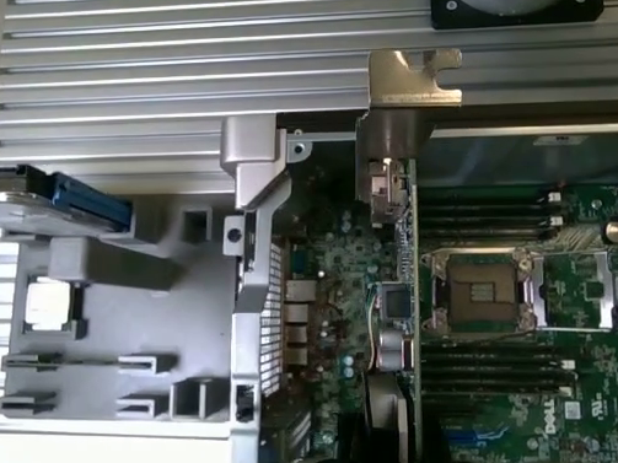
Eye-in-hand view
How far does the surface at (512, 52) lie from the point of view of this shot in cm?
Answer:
45.0 cm
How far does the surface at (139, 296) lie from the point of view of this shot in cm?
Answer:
46.5 cm
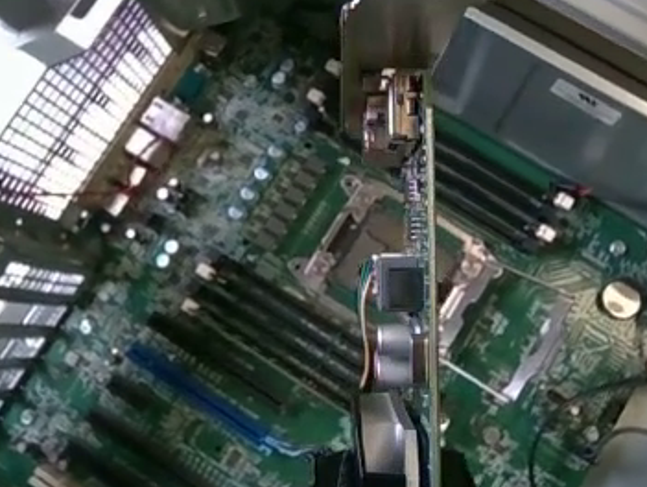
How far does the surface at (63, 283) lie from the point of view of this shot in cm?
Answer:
38.5 cm
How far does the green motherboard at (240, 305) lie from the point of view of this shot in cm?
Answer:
40.6 cm
